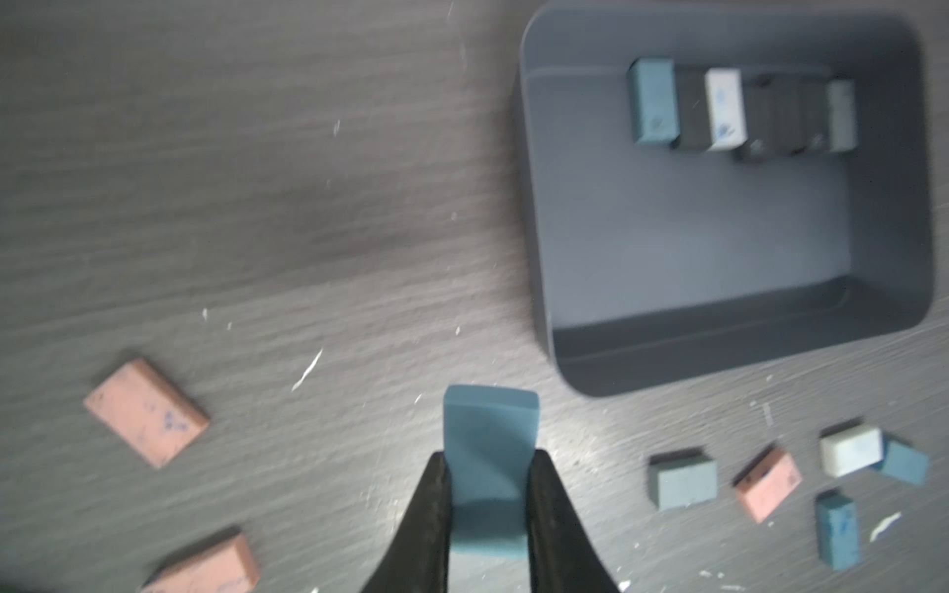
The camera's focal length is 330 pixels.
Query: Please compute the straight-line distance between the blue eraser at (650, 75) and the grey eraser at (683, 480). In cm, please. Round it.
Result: Somewhere around 25 centimeters.
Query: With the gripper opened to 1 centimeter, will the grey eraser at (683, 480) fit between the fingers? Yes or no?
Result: no
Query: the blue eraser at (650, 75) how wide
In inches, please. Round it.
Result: 1 inch or so.
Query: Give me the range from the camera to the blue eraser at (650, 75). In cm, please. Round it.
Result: Close to 21 centimeters.
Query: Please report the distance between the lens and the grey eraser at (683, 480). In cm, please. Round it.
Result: Approximately 22 centimeters.
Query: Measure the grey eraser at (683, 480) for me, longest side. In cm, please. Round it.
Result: About 5 centimeters, I think.
